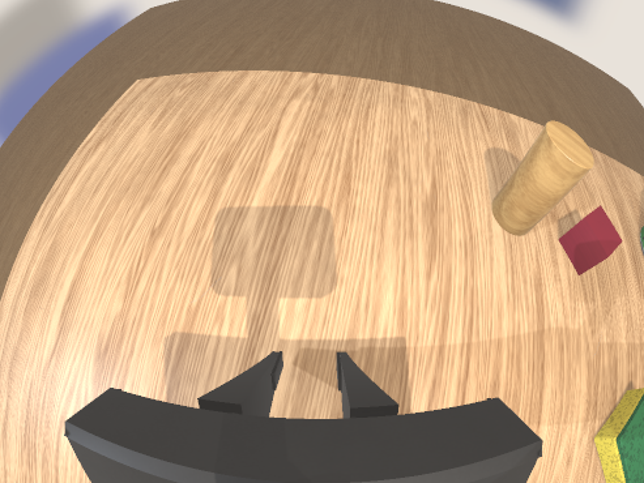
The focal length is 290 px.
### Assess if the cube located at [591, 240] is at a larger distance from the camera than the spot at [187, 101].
Nope.

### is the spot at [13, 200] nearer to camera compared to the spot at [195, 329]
Nope.

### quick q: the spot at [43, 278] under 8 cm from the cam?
Nope.

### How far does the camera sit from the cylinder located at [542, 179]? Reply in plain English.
Roughly 14.1 cm.

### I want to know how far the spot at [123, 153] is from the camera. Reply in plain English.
About 24.4 cm from the camera.

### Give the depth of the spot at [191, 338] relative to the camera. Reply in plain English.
Close to 16.2 cm.

